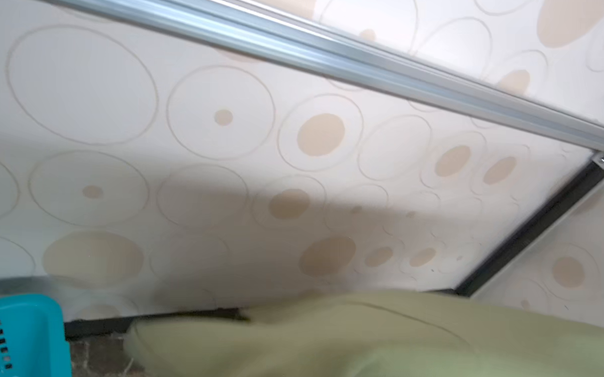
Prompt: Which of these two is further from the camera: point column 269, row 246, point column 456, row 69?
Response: Point column 269, row 246

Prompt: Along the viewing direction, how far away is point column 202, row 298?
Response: Roughly 54.9 cm

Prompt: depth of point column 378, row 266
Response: Roughly 64.1 cm

